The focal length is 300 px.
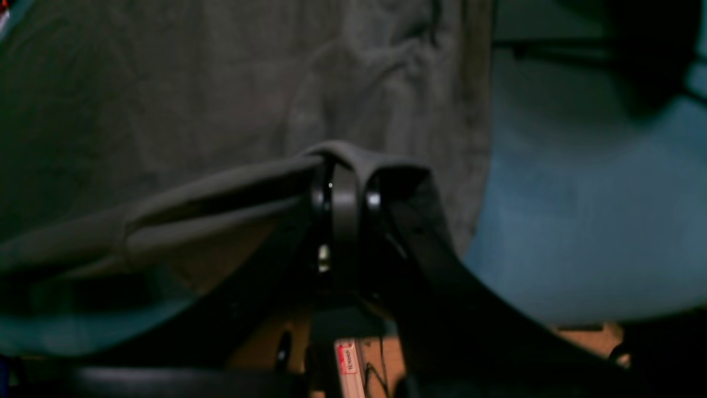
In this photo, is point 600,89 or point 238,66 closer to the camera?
point 600,89

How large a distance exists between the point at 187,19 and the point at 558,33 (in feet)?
0.89

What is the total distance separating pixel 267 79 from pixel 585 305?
23.6 centimetres

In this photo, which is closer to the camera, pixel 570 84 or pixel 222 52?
pixel 570 84

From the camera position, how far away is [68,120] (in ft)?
1.00

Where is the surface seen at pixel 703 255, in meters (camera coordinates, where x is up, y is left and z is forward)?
(-0.024, -0.152, 0.129)

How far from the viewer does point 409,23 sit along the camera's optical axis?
0.18 meters

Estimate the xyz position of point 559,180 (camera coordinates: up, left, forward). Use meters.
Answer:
(0.009, -0.102, 0.149)

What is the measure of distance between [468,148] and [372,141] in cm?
5.4

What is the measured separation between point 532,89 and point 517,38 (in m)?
0.03

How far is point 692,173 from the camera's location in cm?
13.2

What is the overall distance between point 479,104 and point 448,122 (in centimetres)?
1.8

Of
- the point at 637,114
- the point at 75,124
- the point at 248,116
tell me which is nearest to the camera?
the point at 637,114

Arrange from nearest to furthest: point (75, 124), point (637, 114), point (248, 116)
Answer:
1. point (637, 114)
2. point (248, 116)
3. point (75, 124)

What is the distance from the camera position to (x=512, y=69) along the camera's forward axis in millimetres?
159

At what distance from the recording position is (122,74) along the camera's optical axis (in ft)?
0.91

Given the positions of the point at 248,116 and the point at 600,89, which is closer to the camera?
the point at 600,89

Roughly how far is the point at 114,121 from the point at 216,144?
126mm

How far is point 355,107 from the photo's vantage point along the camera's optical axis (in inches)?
7.33

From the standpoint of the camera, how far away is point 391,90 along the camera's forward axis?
7.04 inches

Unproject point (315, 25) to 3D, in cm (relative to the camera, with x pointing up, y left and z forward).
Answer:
(11.9, 2.6, 20.7)

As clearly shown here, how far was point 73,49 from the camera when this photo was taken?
310 millimetres

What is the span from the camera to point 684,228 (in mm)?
132
